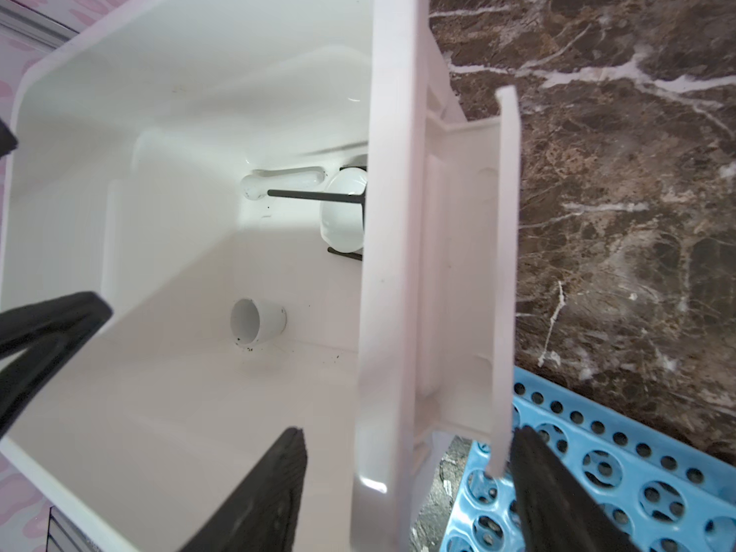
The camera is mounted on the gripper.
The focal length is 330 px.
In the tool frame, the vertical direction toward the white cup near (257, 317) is down.
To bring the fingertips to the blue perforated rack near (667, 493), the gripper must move 12 centimetres right, 7 centimetres down and 2 centimetres forward.
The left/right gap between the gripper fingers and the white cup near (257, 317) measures 13 centimetres left.
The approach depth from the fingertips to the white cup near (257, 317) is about 18 centimetres.
